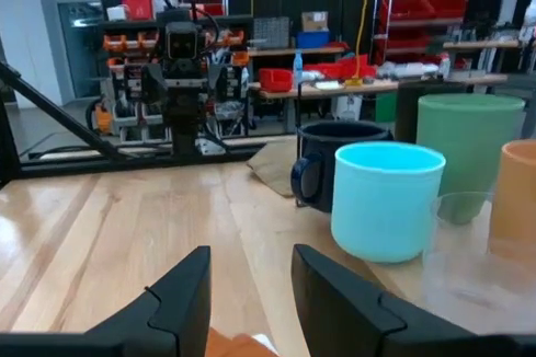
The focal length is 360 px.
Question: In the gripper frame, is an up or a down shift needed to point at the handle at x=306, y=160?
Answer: The gripper should go down.

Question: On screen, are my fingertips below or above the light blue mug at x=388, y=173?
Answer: In the photo, the fingertips are below the light blue mug at x=388, y=173.

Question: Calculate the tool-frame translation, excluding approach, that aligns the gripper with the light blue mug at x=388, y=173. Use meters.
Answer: Go 0.120 meters right and 0.020 meters down.

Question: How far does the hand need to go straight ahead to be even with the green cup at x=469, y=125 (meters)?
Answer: About 0.226 meters, forward only.

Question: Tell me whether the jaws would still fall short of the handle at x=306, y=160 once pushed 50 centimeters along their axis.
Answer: No.

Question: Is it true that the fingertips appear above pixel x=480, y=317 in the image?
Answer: Yes.

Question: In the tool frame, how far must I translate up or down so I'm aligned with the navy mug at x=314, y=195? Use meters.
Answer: It's 0.084 meters down in the gripper's frame.

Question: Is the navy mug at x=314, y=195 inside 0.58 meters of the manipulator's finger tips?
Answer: Yes.

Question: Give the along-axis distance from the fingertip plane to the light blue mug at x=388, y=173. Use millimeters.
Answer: The light blue mug at x=388, y=173: 162 millimeters.

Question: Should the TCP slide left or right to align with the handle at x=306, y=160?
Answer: For the handle at x=306, y=160, it's right.

